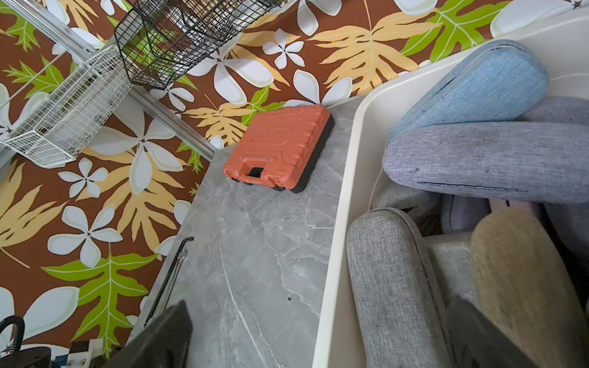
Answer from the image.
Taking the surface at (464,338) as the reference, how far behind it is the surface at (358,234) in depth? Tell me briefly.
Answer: 0.134 m more distance.
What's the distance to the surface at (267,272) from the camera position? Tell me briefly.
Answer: Looks like 0.537 m.
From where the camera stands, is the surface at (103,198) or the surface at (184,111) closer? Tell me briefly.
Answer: It's the surface at (103,198).
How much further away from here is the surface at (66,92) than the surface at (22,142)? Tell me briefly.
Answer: 0.096 m more distance.
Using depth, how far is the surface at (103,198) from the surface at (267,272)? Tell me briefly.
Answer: Best guess: 0.518 m.
